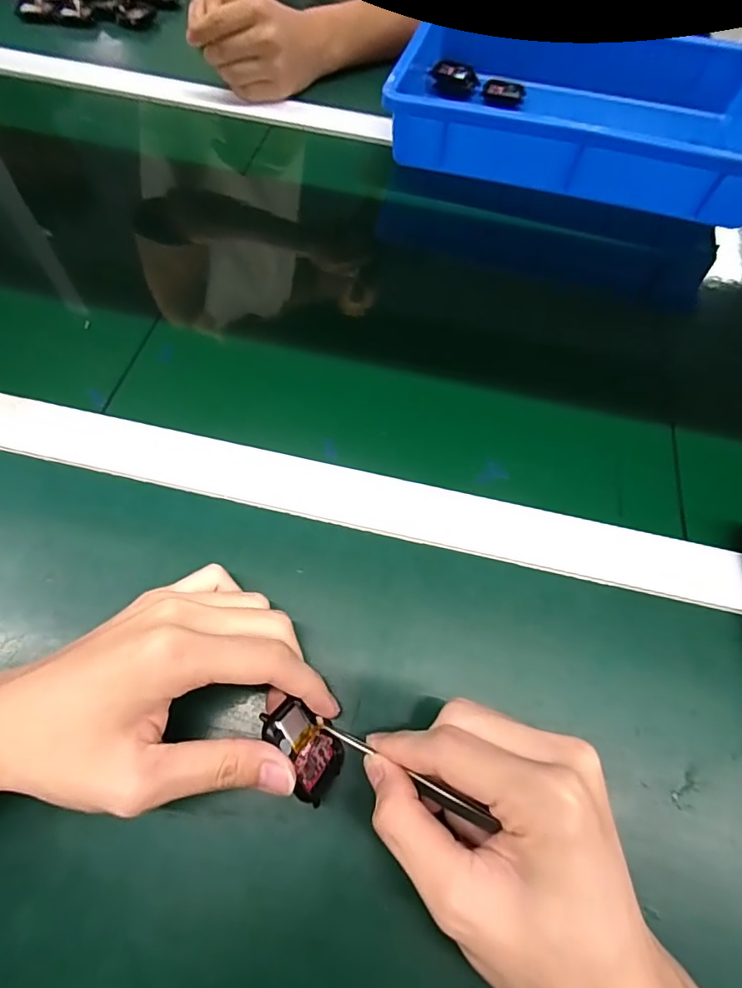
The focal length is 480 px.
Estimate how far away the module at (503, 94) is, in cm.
55.9
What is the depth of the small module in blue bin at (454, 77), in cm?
56.1
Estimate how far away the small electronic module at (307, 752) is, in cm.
24.0
